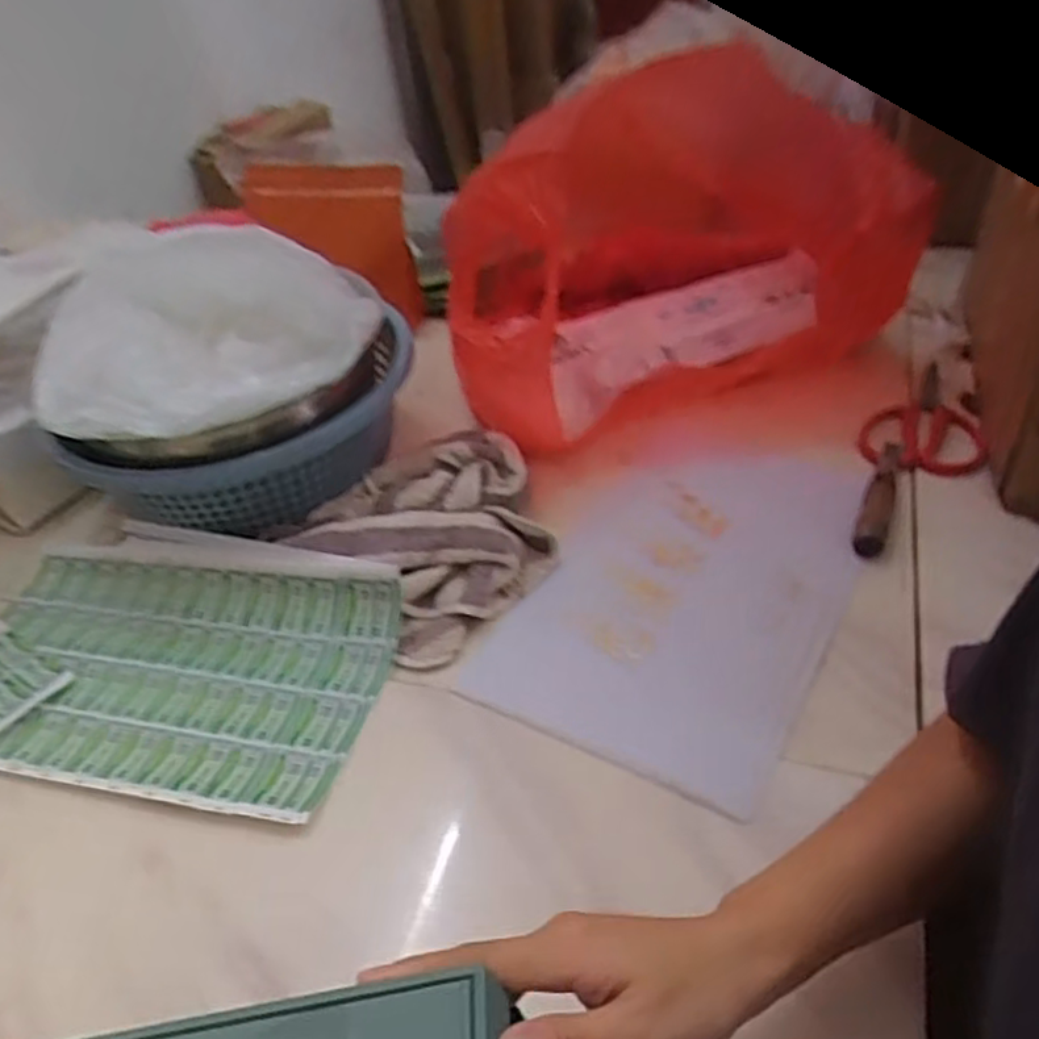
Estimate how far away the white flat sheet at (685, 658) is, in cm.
65.2
